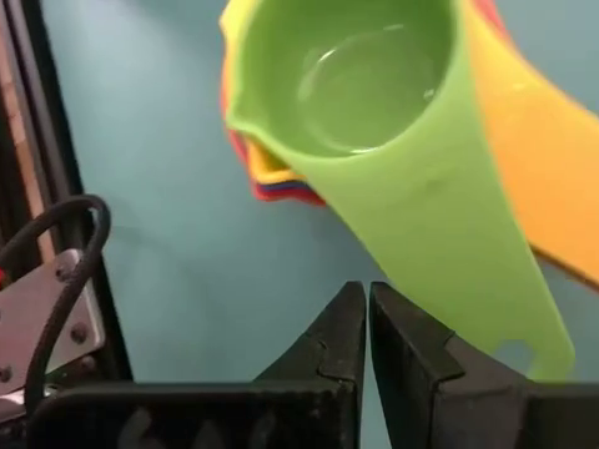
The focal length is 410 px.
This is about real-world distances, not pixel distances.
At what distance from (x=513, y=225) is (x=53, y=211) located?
203 millimetres

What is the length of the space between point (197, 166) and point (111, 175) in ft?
0.177

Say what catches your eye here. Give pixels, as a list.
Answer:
- green cup [377,137]

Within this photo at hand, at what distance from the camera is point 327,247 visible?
0.566 feet

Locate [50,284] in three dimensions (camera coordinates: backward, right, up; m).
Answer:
(-0.204, -0.121, -0.029)

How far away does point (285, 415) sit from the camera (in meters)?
0.036

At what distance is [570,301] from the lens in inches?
5.32

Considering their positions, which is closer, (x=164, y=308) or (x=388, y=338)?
(x=388, y=338)

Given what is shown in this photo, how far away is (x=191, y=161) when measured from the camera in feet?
0.670

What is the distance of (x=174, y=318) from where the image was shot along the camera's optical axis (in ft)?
0.647

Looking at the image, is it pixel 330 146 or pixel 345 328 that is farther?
pixel 330 146

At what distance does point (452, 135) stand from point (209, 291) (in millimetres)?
137

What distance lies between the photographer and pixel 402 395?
7.1 cm

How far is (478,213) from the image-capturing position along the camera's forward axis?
0.091 meters

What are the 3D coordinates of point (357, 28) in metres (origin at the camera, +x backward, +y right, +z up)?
(-0.119, 0.017, 0.058)

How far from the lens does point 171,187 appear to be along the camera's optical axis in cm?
20.7

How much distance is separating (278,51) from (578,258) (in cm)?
10.2

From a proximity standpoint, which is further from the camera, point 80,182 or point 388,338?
point 80,182
